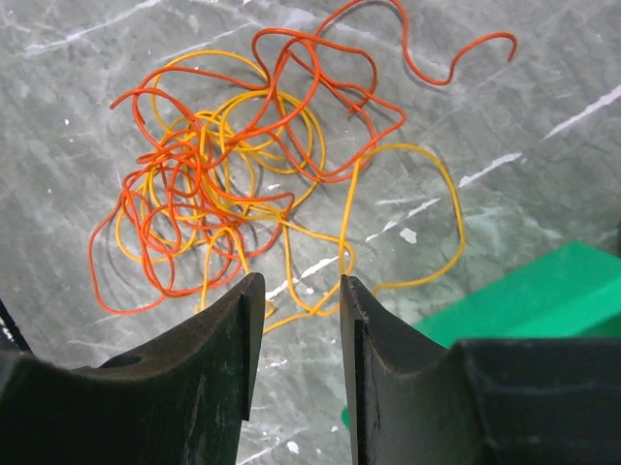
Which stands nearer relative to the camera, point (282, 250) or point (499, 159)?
point (499, 159)

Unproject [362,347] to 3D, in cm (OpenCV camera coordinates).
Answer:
(1.0, 2.3, 8.3)

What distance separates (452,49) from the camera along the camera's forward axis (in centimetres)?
19.2

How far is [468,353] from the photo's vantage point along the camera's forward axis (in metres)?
0.034

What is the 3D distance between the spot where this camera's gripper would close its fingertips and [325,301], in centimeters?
8.1

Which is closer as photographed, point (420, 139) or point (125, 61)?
point (420, 139)

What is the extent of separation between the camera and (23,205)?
26.7 centimetres

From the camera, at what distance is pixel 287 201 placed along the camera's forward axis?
8.79 inches

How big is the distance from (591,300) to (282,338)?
0.156 meters

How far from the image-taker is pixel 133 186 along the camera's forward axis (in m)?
0.244

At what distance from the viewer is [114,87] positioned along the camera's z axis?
0.781 feet

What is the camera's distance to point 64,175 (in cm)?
25.6

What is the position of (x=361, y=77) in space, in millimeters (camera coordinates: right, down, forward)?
(25, -75, 204)

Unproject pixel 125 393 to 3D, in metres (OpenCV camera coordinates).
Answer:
(-0.020, 0.017, 0.046)

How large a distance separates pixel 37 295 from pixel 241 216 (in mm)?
158

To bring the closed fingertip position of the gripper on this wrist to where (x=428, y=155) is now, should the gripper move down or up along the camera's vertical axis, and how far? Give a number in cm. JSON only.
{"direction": "up", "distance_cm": 5.4}

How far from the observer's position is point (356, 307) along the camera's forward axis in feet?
0.349

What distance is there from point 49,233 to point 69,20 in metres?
0.127

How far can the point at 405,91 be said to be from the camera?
0.656 ft

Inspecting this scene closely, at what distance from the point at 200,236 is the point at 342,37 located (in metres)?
0.129

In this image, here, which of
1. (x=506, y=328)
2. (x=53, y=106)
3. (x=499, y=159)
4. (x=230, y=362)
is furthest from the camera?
(x=53, y=106)

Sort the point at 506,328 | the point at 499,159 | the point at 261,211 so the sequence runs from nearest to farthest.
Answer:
the point at 506,328 < the point at 499,159 < the point at 261,211

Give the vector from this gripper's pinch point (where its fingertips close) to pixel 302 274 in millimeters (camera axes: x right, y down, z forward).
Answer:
(-1, 5, 78)

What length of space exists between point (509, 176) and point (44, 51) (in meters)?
0.267

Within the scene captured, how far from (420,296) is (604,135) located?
11.1 cm

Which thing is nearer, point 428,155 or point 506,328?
point 506,328

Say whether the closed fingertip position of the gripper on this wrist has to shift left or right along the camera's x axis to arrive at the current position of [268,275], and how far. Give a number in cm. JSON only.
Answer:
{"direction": "left", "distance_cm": 2.0}
